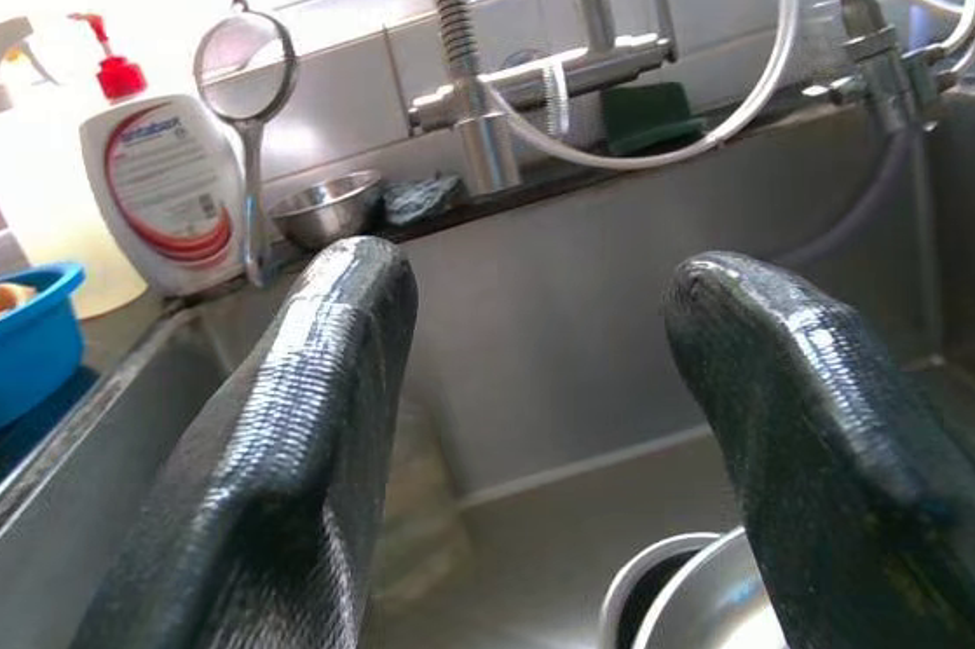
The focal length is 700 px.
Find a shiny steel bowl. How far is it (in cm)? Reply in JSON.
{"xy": [332, 210], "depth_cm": 47.2}
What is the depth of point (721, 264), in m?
0.090
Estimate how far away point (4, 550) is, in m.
0.263
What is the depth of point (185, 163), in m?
0.454
